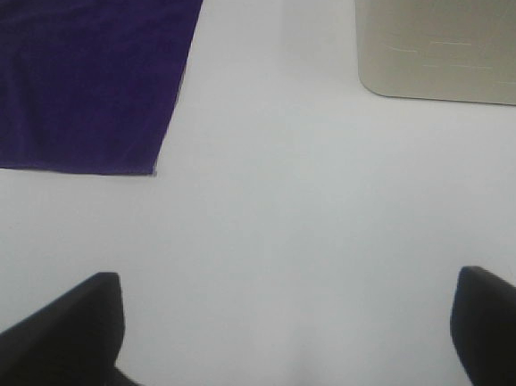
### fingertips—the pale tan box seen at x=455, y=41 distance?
347 millimeters

